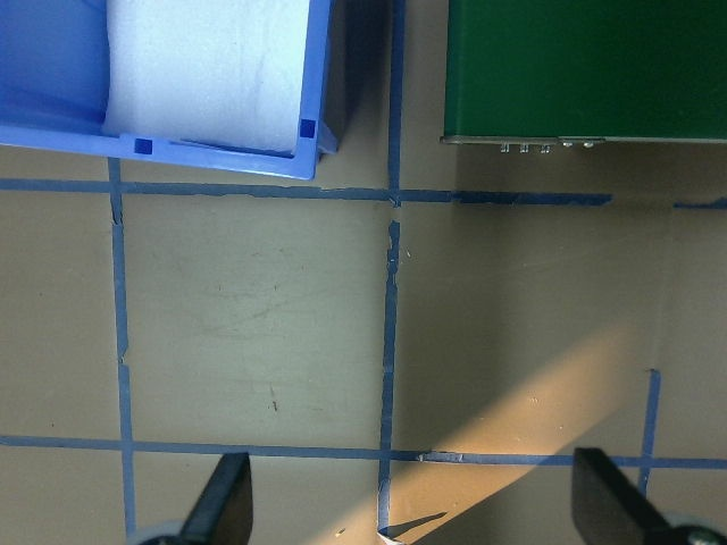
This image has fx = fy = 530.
Prompt: distance camera the spot at pixel (349, 32)
(Unit: mm) Reply in plain English.
Response: The depth is 431 mm.

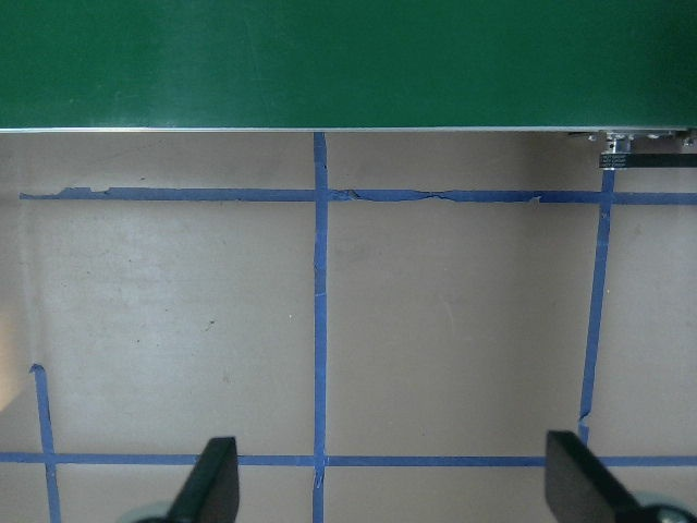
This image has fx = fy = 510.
Prompt: distance camera the spot at pixel (319, 391)
(Unit: mm) Reply in plain English.
Response: The depth is 451 mm.

